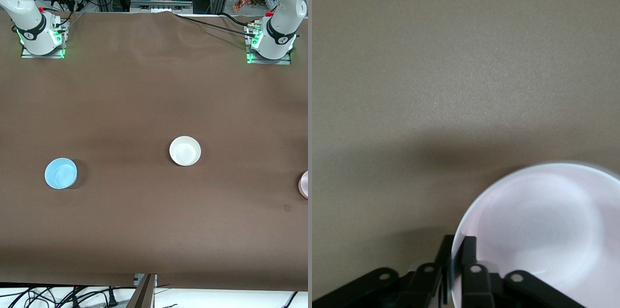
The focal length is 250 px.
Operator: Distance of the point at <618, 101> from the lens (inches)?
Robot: About 6.1 inches.
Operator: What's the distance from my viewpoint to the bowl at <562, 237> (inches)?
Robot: About 6.7 inches.
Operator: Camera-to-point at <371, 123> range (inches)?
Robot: About 6.4 inches.
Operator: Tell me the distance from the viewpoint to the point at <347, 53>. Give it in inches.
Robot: About 6.2 inches.
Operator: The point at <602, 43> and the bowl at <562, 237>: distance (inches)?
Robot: About 5.1 inches.
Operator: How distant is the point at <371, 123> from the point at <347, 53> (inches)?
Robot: About 1.8 inches.
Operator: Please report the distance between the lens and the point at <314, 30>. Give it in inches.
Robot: About 6.1 inches.
